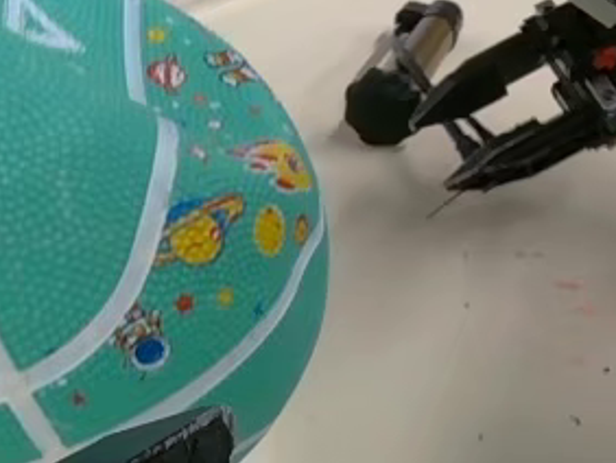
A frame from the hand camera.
| distance camera to the spot at pixel (510, 282) | 37.8 centimeters. |
| distance camera to the spot at pixel (418, 269) | 38.9 centimeters. |
| distance camera to the spot at pixel (507, 143) | 38.4 centimeters. |
